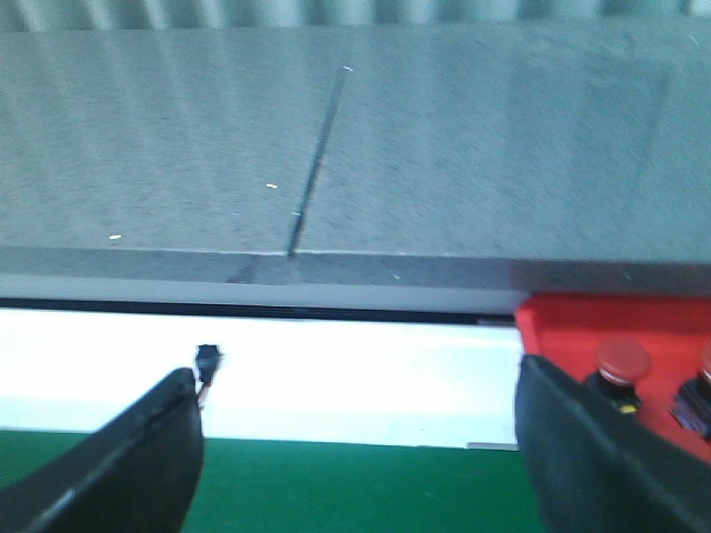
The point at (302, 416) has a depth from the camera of 465 millimeters.
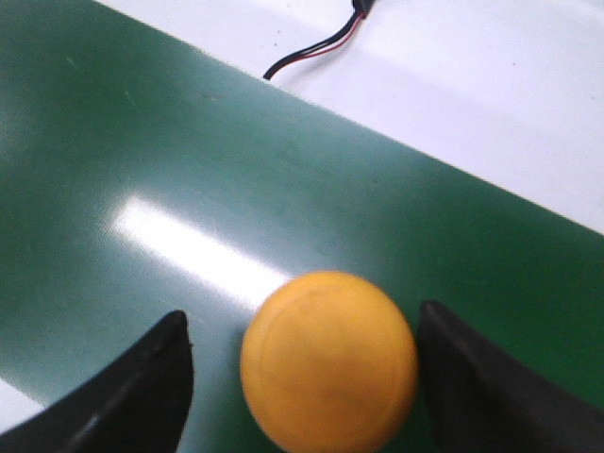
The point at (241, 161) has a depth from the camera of 186 millimeters.
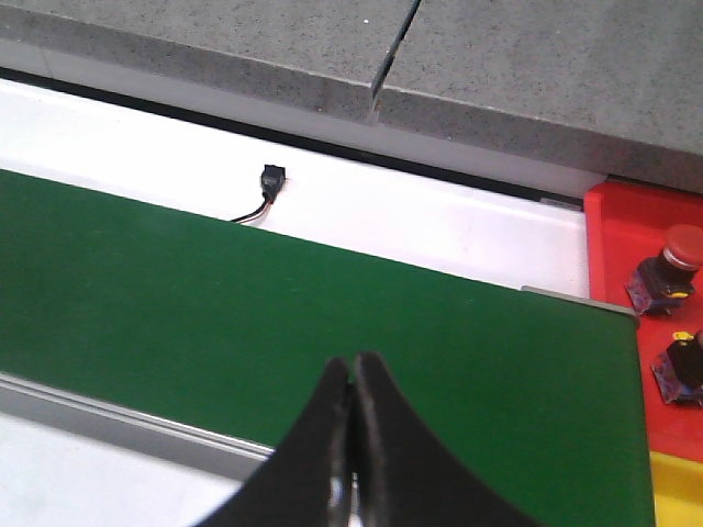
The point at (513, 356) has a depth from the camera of 337 millimeters.
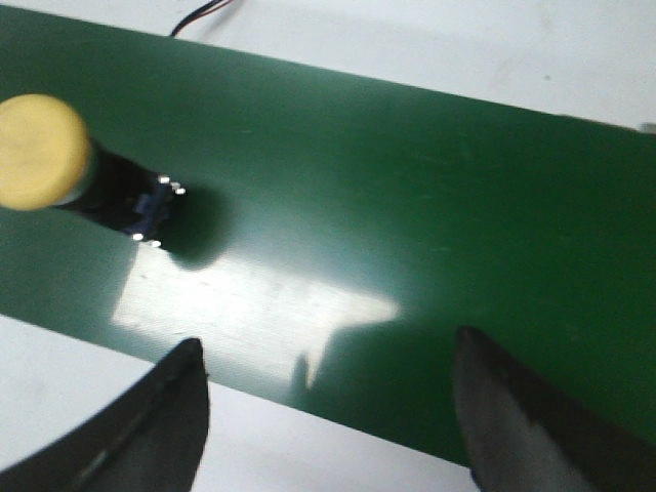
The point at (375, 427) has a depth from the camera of 200 millimeters.
